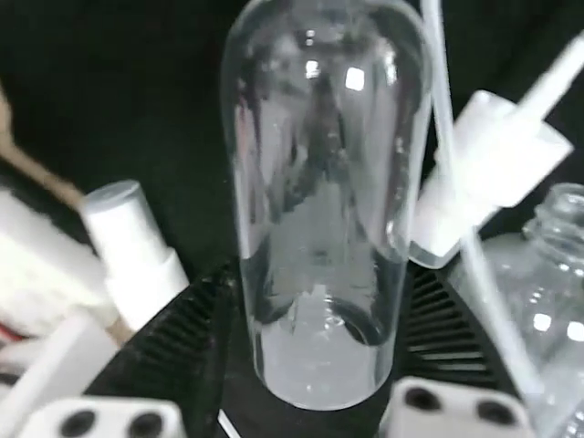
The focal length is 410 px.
- estimated depth of the surface at [149, 412] (mm): 75
- estimated depth of the surface at [214, 248] (mm): 135
- estimated depth of the surface at [34, 94] (mm): 116
- estimated depth of the surface at [499, 185] (mm): 104
- estimated depth of the surface at [562, 224] (mm): 110
- estimated depth of the surface at [497, 25] (mm): 95
